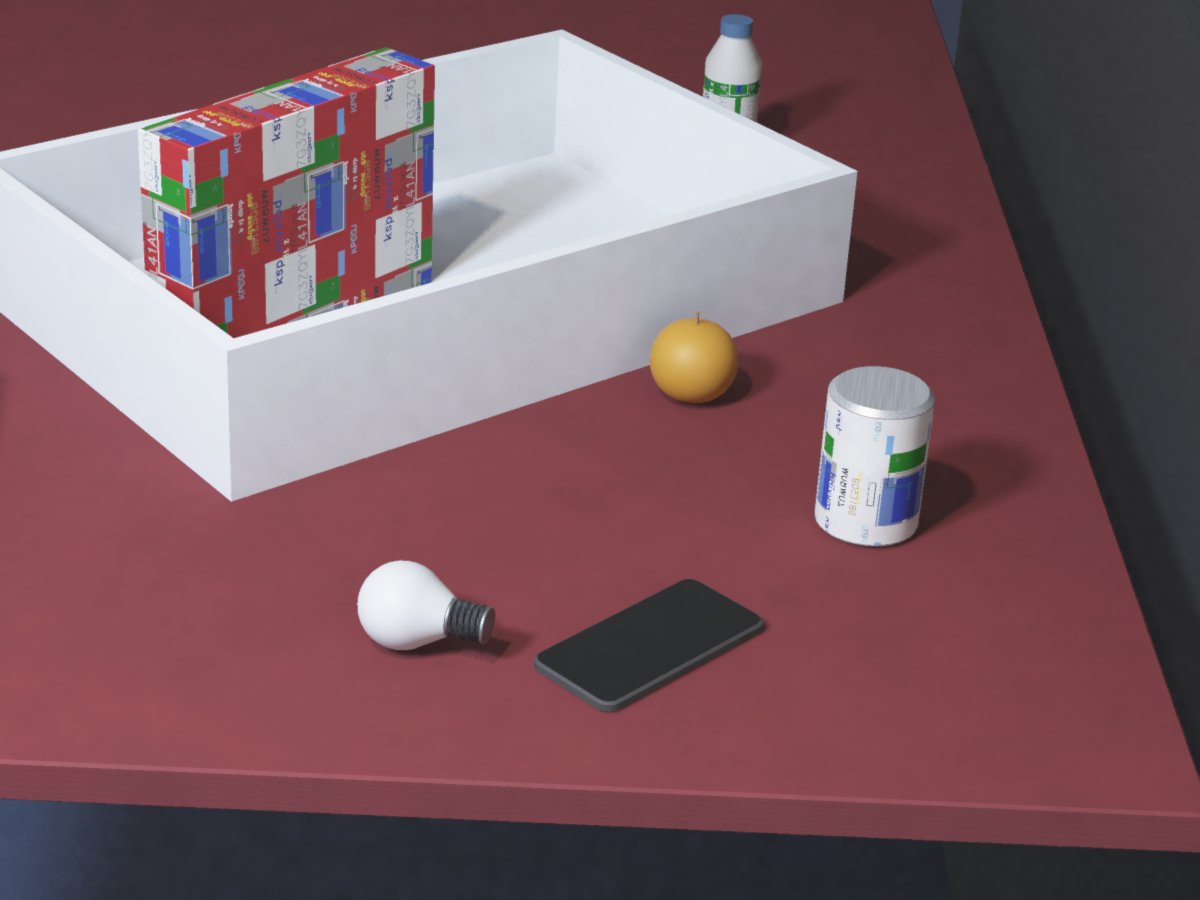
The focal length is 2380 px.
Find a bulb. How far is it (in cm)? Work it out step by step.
Position in the image: (418, 609)
Endpoints: (358, 605), (485, 605)
Span in pixels = 485 − 358 = 127 px
Real span ≈ 8.1 cm
Depth = focal length × real span / span in pixels = 2380 × 8.1 / 127 = 151.8 cm
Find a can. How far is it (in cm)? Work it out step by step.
Position in the image: (874, 456)
Endpoints: (862, 546), (885, 367)
Span in pixels = √((885 − 862)² + (546 − 367)²) = 180 px
Real span ≈ 12.7 cm
Depth = focal length × real span / span in pixels = 2380 × 12.7 / 180 = 167.9 cm
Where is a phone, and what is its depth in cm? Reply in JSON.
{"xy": [647, 644], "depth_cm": 154.5}
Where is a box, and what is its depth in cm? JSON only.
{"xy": [294, 194], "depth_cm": 184.5}
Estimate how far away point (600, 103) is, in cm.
219.9
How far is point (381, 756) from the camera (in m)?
1.441
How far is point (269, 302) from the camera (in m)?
1.867
